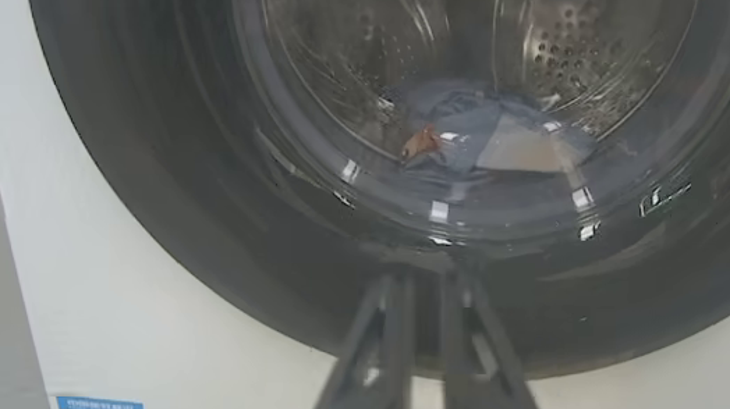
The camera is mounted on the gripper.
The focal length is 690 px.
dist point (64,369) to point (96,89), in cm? That's roughly 24.1 cm.
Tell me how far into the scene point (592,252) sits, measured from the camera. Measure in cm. Roughly 40.4 cm.
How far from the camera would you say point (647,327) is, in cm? Point (647,327) sits about 39.7 cm away.
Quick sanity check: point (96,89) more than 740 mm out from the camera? No.
